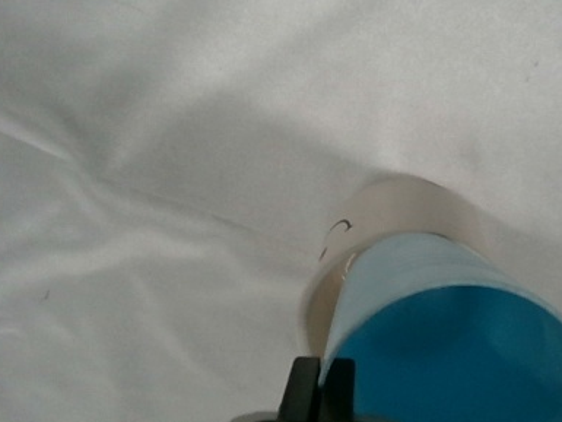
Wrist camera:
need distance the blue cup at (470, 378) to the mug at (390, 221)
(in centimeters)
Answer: Close to 8.3 cm.
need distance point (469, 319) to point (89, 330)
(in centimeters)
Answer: Close to 24.9 cm.
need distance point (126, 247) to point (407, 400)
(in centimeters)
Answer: Close to 20.4 cm.
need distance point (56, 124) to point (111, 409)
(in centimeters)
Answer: Close to 19.0 cm.
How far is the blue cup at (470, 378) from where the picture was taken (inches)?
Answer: Close to 7.9 in.
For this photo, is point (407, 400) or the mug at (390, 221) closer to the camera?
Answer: Going with point (407, 400).
